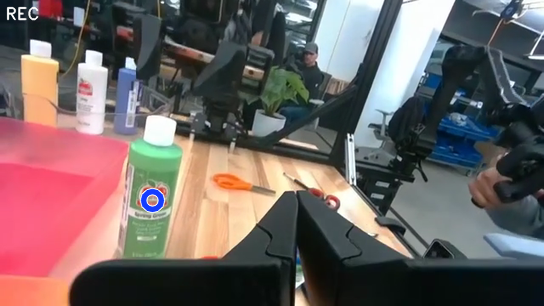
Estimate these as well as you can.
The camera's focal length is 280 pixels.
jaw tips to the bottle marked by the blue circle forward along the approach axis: 0.140 m.
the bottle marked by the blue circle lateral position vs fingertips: Left by 0.128 m.
